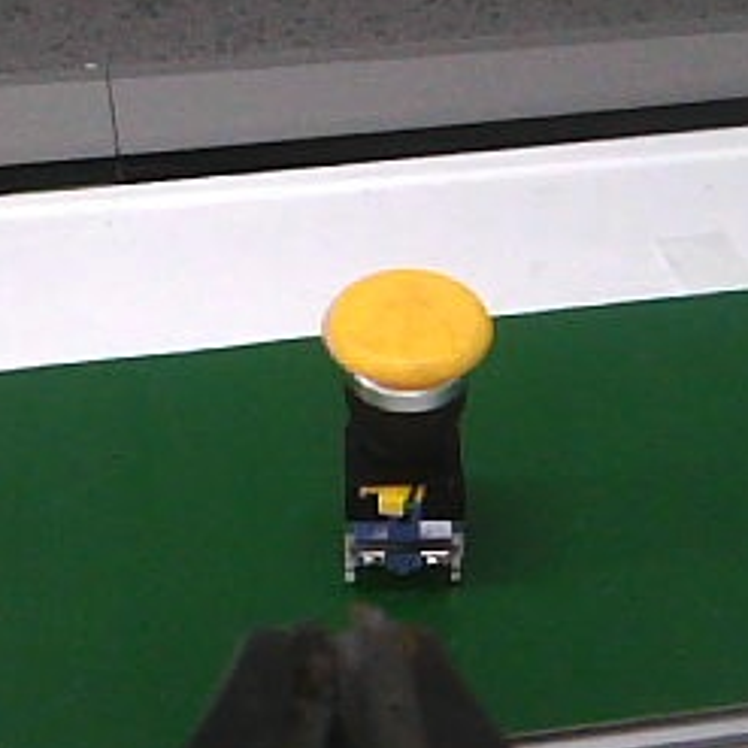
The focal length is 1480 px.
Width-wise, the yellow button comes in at 3.7 cm.
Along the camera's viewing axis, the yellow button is 33.1 cm out.
